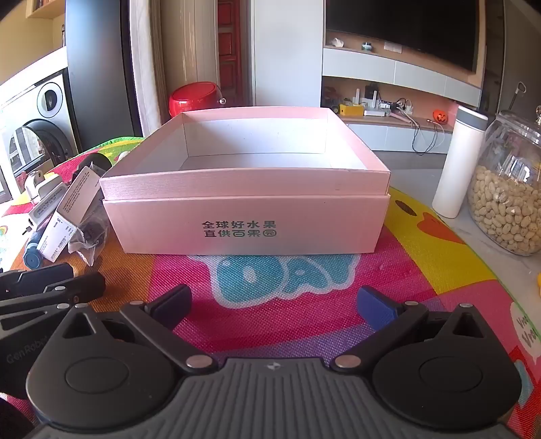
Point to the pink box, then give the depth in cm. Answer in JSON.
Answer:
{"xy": [247, 220], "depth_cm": 16.6}

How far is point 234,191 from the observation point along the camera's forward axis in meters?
0.153

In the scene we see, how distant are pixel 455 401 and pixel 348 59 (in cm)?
184.4

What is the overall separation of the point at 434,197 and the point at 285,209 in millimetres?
460

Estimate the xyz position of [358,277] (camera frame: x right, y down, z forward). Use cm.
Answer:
(6.0, 3.5, 16.9)

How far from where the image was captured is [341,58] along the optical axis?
1362 millimetres

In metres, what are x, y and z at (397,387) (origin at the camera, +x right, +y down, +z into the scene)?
(0.027, 0.035, 0.042)

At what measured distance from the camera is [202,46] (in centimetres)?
109.4

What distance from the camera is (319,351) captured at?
127 mm

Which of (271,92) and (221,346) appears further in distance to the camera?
(271,92)

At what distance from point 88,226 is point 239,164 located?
0.195m

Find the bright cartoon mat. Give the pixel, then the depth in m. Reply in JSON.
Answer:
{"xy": [305, 323], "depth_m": 0.142}

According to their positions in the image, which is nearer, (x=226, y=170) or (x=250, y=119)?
(x=226, y=170)

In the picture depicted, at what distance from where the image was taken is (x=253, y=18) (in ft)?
3.720

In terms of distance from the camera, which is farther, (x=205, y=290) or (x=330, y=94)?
(x=330, y=94)

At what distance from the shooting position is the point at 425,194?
509 mm

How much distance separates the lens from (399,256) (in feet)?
0.602

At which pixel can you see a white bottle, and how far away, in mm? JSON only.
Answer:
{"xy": [460, 162], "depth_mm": 375}

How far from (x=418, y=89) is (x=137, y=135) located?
2068 mm

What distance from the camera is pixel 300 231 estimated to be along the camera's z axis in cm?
17.2
